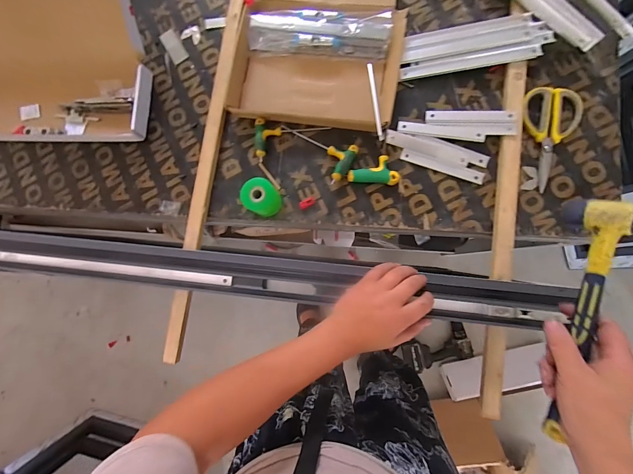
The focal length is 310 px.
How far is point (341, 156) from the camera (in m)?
0.509
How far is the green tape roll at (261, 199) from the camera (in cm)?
50.5
